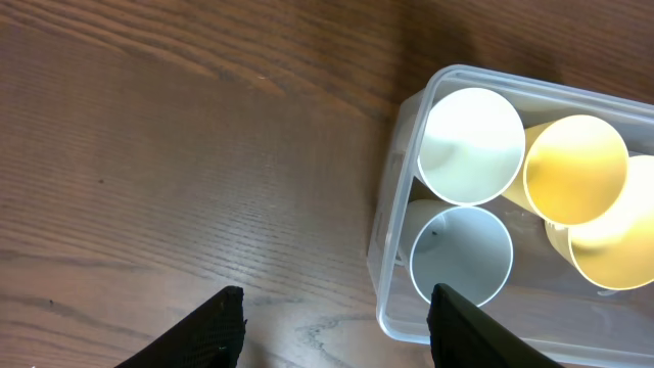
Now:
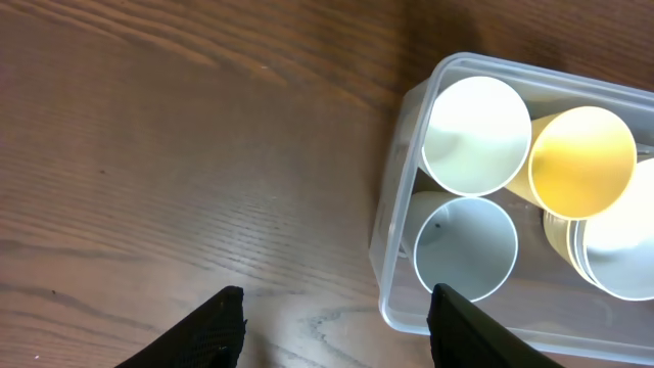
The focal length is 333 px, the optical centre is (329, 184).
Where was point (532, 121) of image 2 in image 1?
[526, 129]
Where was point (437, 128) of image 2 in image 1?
[433, 137]
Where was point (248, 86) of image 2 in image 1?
[246, 96]
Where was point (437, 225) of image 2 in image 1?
[434, 233]
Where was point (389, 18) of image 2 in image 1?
[385, 29]
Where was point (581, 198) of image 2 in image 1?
[576, 206]
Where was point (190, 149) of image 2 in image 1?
[189, 159]
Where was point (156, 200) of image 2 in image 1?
[155, 209]
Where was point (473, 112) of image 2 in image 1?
[468, 122]
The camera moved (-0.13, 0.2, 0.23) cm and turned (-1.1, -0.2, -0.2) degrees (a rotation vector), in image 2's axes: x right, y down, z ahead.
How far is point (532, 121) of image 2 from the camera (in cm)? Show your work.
In image 1: (526, 129)
Lens distortion: small
With the camera's turn undone = (526, 129) rotated by (1.1, 0.2, 0.2) degrees = (528, 123)
Shift in x = 528 − 532 = -4 px, too small to triangulate
Depth by eye ≈ 24.6 cm
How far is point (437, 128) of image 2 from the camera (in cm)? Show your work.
In image 1: (433, 137)
Lens distortion: small
With the camera's turn undone = (433, 137) rotated by (1.1, 0.2, 0.2) degrees = (435, 131)
Shift in y = 131 − 128 = 3 px, too small to triangulate
Depth by eye ≈ 29.2 cm
